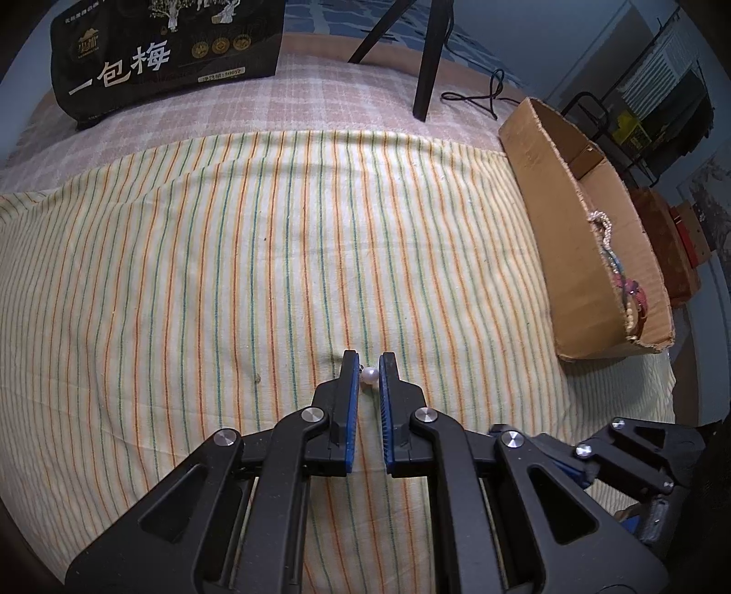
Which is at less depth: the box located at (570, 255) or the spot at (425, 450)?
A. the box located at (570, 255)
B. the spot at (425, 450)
B. the spot at (425, 450)

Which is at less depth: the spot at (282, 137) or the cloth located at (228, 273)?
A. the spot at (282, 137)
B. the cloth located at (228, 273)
B. the cloth located at (228, 273)

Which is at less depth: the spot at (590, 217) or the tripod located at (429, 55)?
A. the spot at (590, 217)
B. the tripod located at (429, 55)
A. the spot at (590, 217)

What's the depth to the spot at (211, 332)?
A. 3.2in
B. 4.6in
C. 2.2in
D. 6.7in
B. 4.6in

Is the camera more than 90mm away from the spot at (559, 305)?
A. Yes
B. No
A. Yes

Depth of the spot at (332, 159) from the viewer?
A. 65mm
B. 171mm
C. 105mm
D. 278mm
B. 171mm

